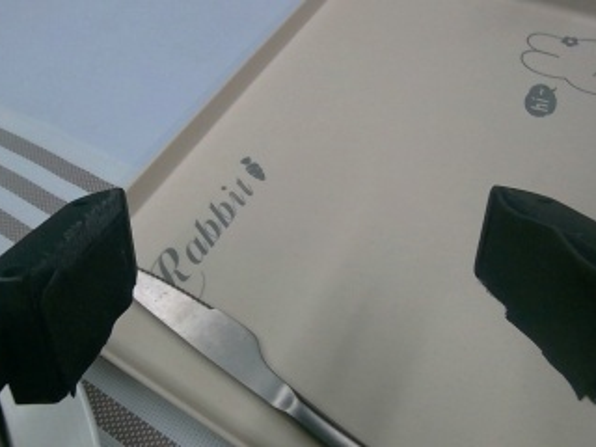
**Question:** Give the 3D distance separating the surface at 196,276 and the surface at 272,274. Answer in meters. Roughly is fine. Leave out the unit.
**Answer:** 0.04

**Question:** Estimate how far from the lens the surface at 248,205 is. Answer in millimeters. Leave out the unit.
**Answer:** 225

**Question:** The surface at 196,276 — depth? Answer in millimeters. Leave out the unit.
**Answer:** 202

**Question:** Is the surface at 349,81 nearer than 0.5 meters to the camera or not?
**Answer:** yes

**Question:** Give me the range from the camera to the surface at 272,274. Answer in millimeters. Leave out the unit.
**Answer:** 204

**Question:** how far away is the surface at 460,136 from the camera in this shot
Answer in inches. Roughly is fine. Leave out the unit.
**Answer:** 10

